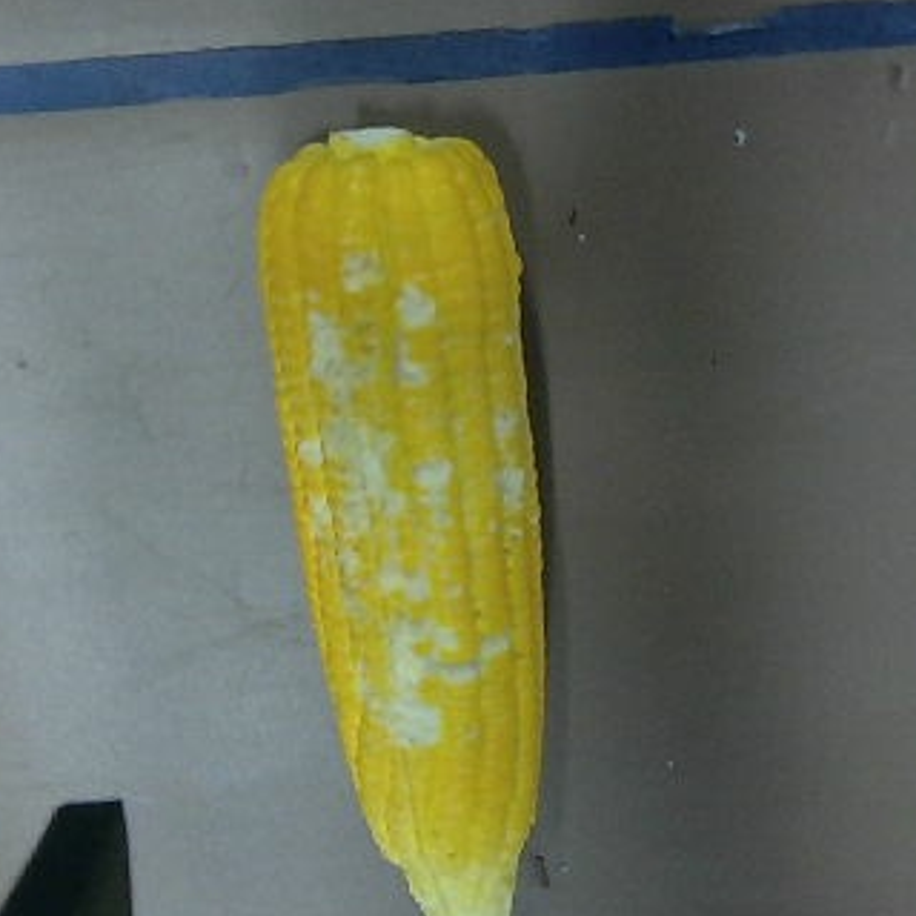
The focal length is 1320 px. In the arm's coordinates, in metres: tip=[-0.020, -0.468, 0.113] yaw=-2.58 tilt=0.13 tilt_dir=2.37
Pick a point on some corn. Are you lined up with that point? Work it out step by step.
Corn: pixel (399, 525)
Going straight down, the gripper lands at: (470, 546)
Gap right in the image: about -0.013 m
Gap up in the image: about 0.005 m
Image right, in the arm's axes = (cos(yaw), sin(yaw)) = (cos(-2.58), sin(-2.58)) = (-0.846, -0.533)
Image up, in the arm's axes = (-sin(yaw), cos(yaw)) = (0.533, -0.846)
Move = gap right * image right + gap up * image up = -0.013 * (-0.846, -0.533) + 0.005 * (0.533, -0.846) = (0.014, 0.003) m
New position = tip + move = (-0.020, -0.468) + (0.014, 0.003) = (-0.006, -0.465) m
Length of the move = sqrt(0.014^2 + 0.003^2) = 0.014 m
Lined up (within 0.02 m)? 0.014 < 0.02, so yes
